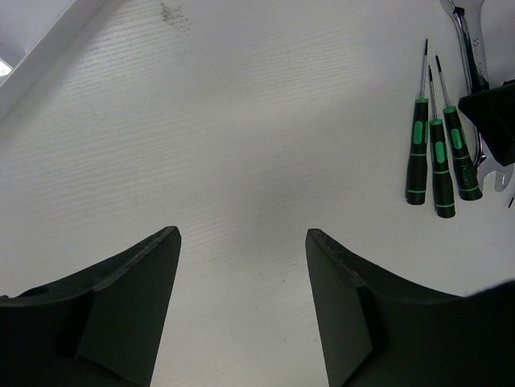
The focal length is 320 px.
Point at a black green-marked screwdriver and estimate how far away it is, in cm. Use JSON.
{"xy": [465, 172], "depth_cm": 30.2}
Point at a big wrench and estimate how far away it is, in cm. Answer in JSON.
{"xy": [463, 14], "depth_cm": 26.5}
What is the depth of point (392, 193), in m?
0.306
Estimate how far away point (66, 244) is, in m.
0.254
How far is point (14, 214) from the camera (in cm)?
23.9
